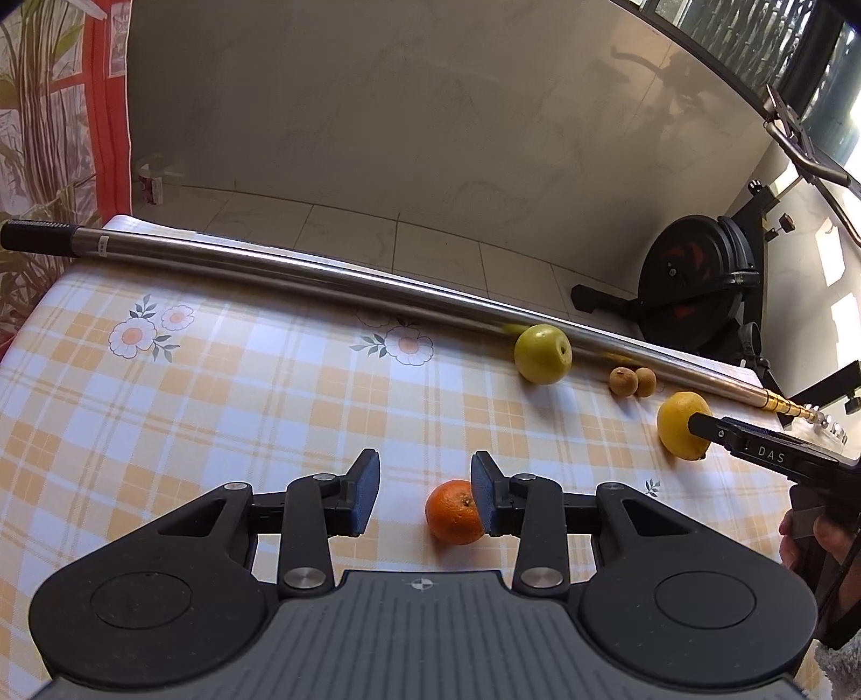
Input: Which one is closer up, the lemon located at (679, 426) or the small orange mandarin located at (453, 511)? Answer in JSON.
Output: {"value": "small orange mandarin"}
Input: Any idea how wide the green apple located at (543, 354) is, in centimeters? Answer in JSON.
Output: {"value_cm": 4.6}
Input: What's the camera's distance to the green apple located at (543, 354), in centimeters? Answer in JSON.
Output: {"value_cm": 29.8}
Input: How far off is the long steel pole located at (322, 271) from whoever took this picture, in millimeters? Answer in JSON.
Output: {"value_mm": 298}
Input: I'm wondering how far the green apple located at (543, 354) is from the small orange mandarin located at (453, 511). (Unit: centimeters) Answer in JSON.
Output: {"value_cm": 14.7}
